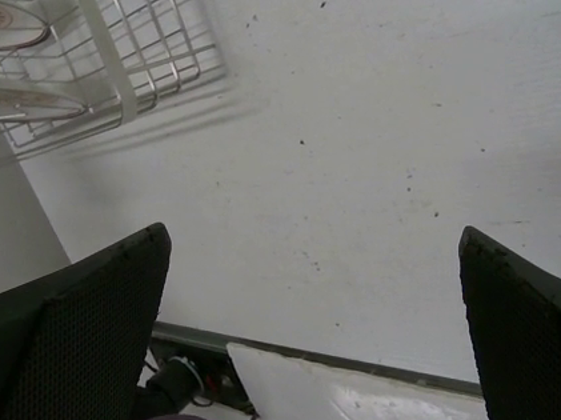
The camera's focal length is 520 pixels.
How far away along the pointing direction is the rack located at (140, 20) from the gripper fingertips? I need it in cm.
34.2cm

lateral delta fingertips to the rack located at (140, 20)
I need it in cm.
17.9cm to the left

